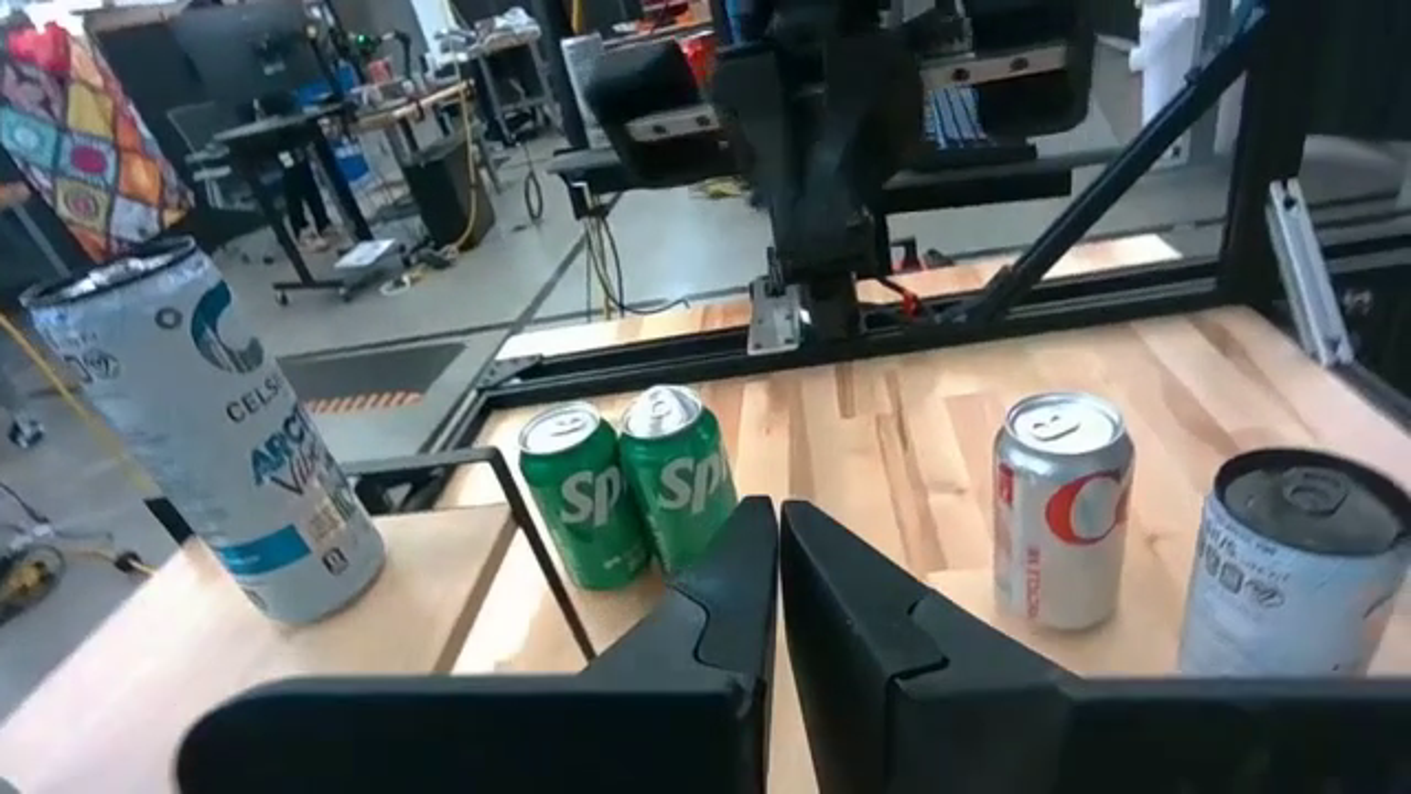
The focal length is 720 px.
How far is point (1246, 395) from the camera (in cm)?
52.3
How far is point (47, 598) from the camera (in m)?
2.098
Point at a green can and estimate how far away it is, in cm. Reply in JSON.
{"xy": [569, 470], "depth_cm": 43.3}
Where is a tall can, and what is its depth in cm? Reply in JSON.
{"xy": [1065, 453], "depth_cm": 33.4}
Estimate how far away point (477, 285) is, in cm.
369.3
